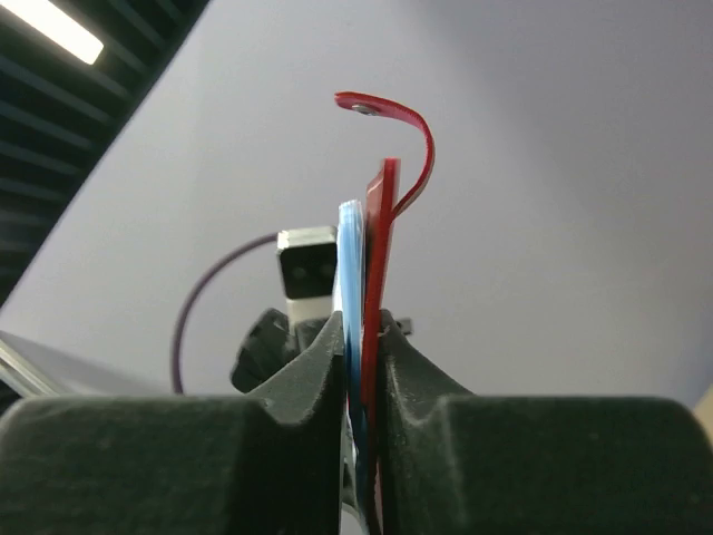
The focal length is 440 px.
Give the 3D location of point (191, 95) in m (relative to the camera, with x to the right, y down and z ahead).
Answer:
(-0.270, -0.278, 0.678)

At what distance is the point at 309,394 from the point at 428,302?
57.6 cm

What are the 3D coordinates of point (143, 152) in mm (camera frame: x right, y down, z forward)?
(-350, -192, 689)

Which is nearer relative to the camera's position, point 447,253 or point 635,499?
point 635,499

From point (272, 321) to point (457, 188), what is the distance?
0.392 meters

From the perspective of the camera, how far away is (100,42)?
1.951 metres

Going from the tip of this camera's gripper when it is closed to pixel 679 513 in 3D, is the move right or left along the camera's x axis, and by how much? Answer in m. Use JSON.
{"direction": "right", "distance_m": 0.022}

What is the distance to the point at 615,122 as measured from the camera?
0.613m

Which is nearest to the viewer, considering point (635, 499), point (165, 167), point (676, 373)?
point (635, 499)

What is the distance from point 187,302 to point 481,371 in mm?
459

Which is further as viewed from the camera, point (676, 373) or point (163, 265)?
point (163, 265)

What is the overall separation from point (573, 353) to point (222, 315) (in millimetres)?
522

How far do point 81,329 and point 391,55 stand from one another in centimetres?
65.5

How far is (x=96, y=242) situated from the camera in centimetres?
70.2

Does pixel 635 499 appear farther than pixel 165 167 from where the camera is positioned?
No

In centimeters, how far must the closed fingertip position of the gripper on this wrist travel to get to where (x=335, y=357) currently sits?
4.7

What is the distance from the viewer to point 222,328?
2.221ft

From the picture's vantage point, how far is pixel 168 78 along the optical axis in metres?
0.682

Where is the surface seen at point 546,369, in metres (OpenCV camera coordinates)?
(0.261, 0.137, 0.623)

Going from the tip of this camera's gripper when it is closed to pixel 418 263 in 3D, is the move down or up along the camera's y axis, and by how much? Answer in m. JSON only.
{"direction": "up", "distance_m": 0.030}

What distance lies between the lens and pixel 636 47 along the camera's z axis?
24.01 inches

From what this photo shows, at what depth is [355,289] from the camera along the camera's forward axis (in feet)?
0.359

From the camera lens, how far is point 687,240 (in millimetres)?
598

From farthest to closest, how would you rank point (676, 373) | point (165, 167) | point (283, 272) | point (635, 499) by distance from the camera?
point (165, 167) → point (676, 373) → point (283, 272) → point (635, 499)

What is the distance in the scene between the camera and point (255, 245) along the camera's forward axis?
0.667 metres

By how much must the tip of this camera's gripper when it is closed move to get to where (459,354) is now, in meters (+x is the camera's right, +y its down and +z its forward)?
(0.141, 0.104, 0.491)

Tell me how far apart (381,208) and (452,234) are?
0.559m
